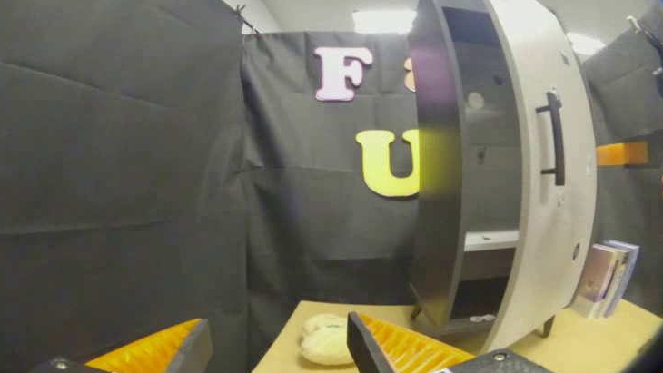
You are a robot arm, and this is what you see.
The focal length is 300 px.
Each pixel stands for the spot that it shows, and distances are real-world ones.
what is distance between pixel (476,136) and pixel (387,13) 2.454 m.
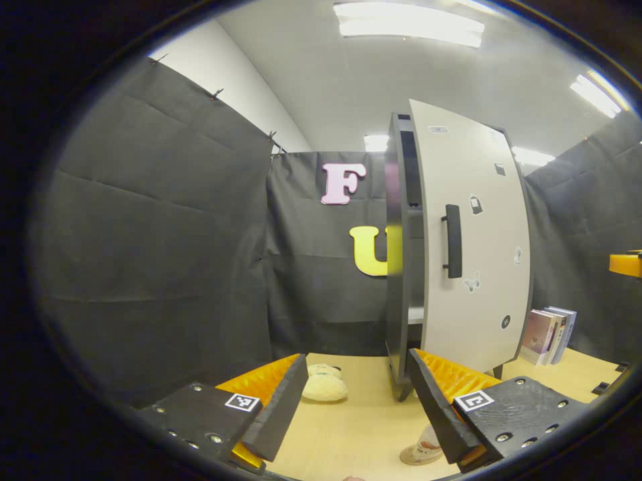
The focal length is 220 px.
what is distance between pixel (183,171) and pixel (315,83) 1.747 m.
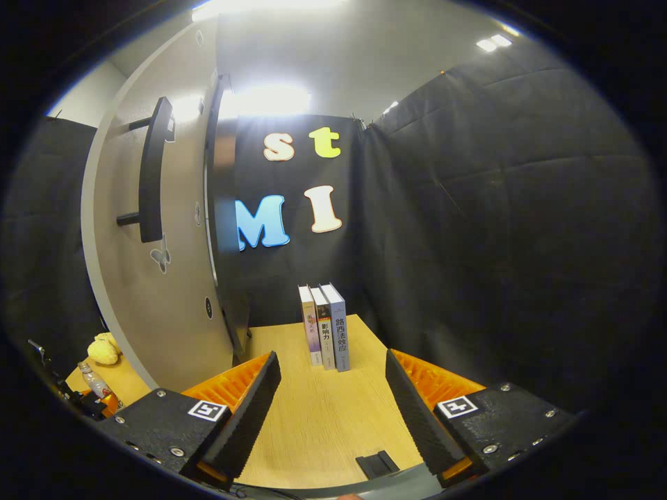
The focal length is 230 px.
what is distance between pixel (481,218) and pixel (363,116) 1.293 m.
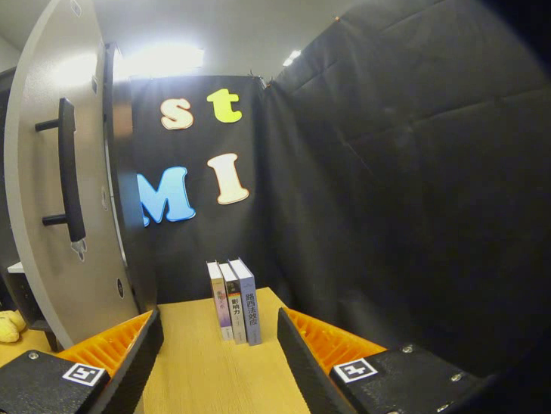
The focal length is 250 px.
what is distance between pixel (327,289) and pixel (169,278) 0.679 m.
